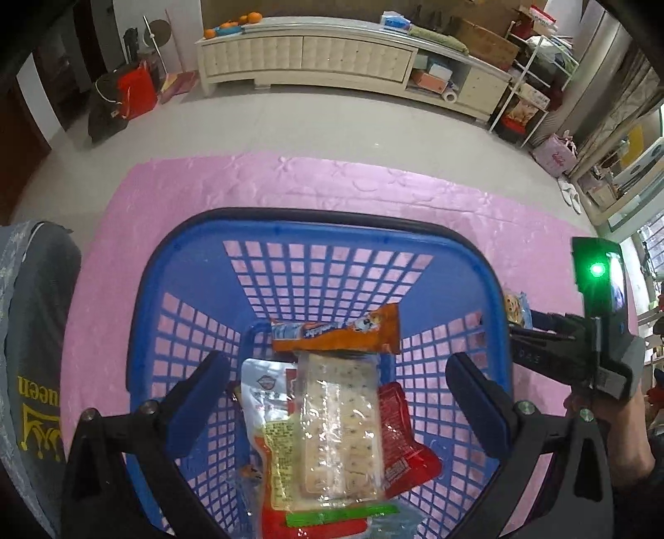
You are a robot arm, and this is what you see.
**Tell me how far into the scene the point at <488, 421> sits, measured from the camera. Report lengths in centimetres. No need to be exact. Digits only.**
7

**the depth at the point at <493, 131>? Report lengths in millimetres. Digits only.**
1156

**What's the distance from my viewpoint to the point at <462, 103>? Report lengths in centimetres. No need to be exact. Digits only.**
105

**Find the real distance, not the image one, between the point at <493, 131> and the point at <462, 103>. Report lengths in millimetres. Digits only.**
289

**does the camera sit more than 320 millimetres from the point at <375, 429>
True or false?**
false

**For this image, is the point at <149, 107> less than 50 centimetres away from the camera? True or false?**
false

